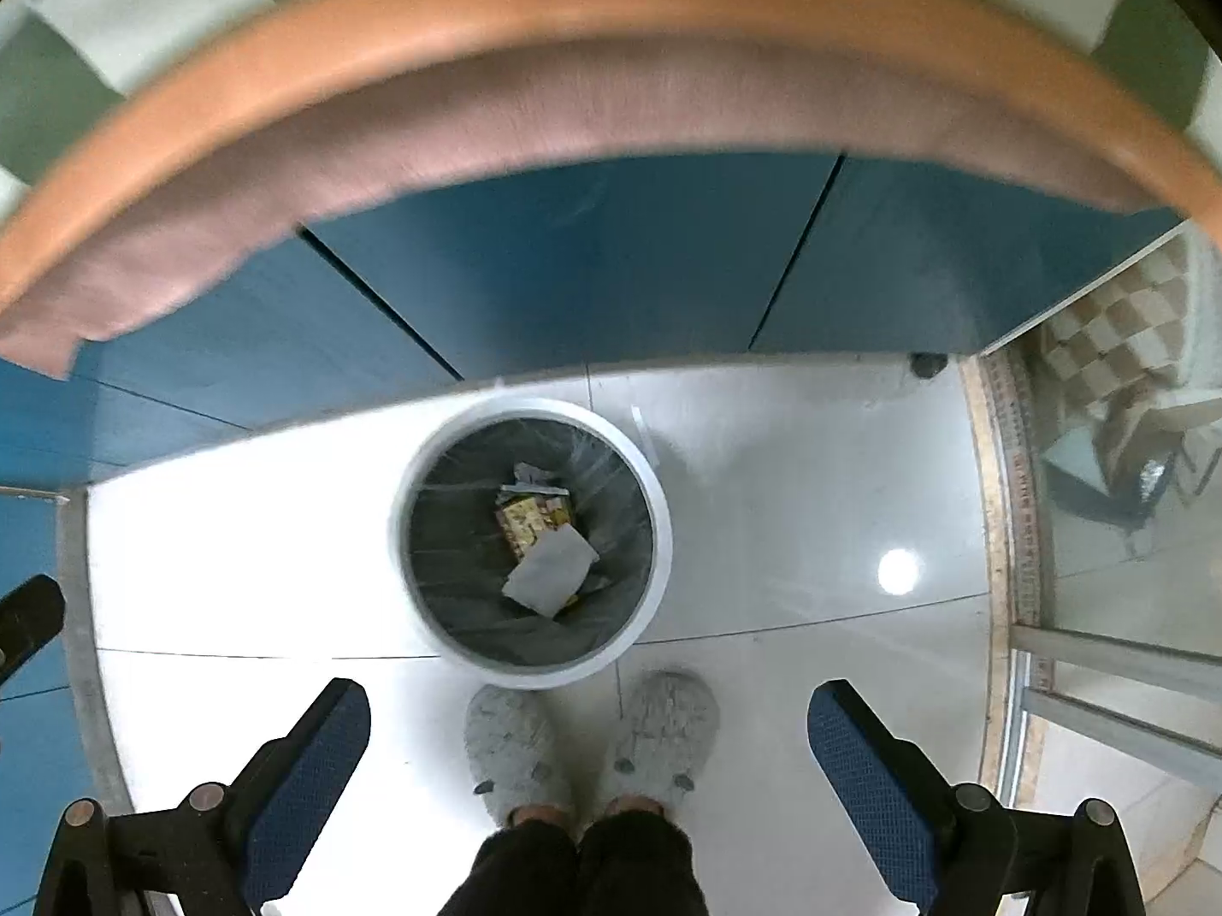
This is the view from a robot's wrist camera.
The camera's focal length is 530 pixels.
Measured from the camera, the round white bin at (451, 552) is 53 centimeters away.
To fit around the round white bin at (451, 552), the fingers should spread 24 centimeters.
